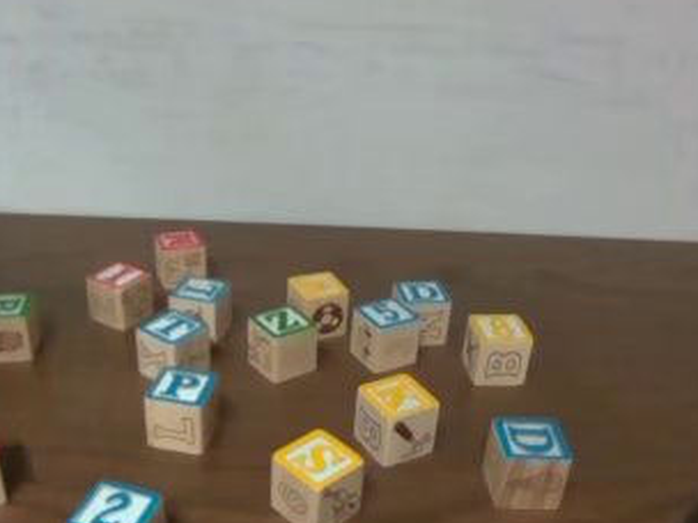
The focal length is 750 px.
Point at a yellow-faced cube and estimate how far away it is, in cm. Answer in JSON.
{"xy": [315, 466], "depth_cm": 31.1}
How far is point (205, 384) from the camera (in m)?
0.361
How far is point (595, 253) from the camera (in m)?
0.571
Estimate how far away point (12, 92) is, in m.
0.570
